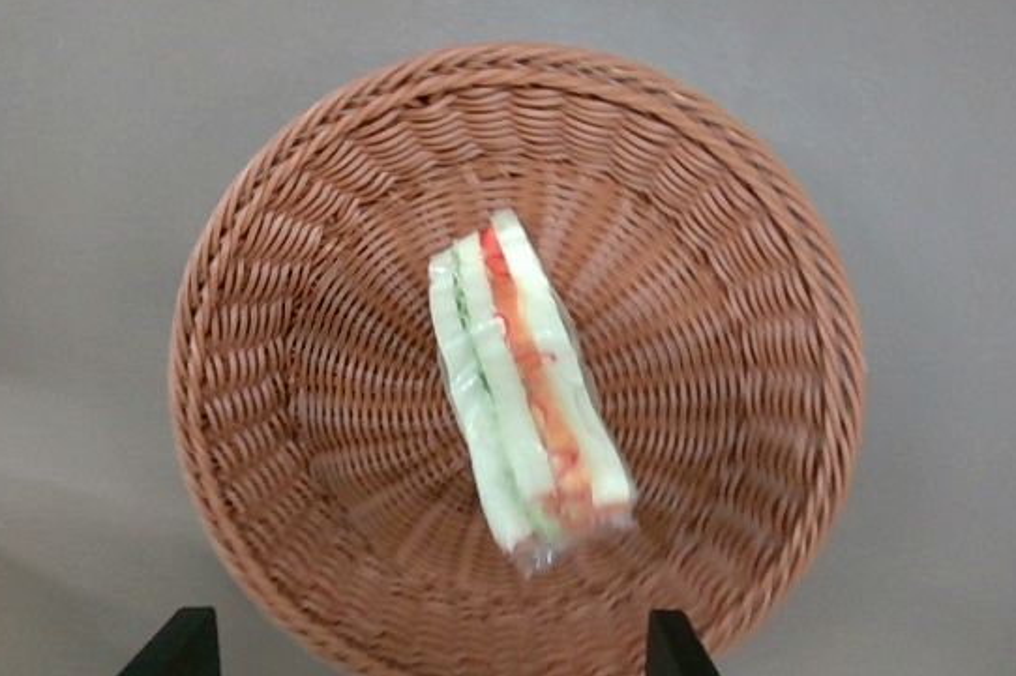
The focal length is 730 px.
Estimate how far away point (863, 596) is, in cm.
36.7
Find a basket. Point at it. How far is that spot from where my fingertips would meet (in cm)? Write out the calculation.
Where the fingertips would meet: pixel (438, 620), depth ≈ 16.3 cm
Basket: pixel (263, 304), depth ≈ 33.3 cm
Ahead = object depth - fingertip depth = 33.3 - 16.3 = 17.0 cm
Right of the fingertips ≈ -9.3 cm
Down from the fingertips ≈ -9.1 cm
Straight-line distance = √(ahead² + right² + down²) = √(17.0² + (-9.3)² + (-9.1)²) = 21.4 cm
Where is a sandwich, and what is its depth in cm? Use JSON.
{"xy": [525, 388], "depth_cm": 25.7}
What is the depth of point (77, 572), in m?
0.406
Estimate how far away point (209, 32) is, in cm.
33.2
